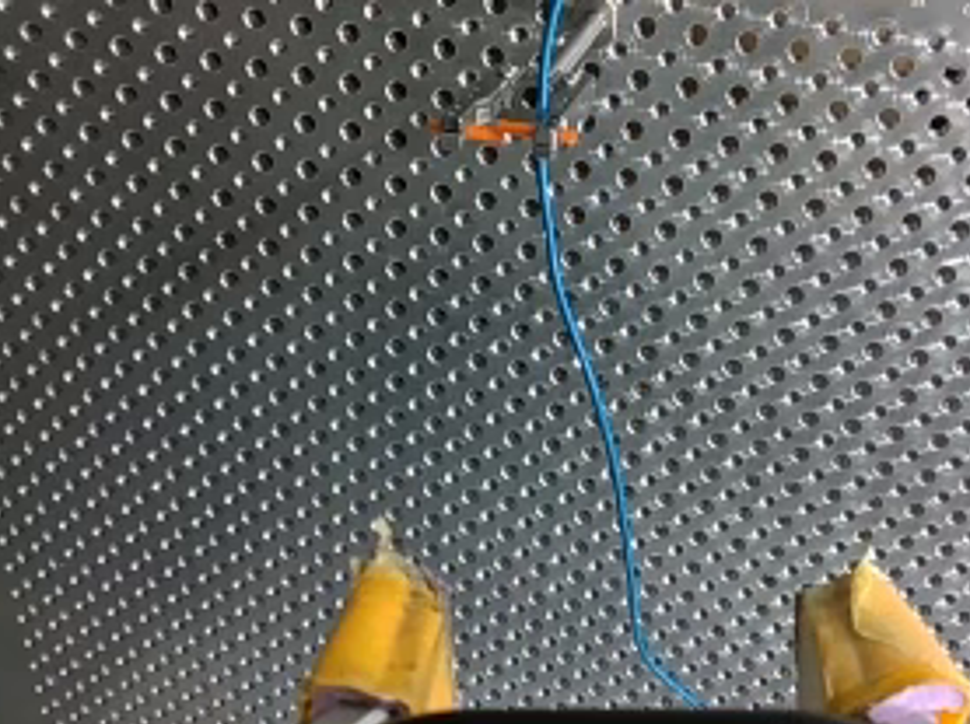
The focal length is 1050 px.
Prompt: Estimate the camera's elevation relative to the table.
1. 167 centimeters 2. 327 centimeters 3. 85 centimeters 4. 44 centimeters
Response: 4. 44 centimeters

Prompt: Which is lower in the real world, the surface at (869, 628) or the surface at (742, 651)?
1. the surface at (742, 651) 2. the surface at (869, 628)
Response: 1. the surface at (742, 651)

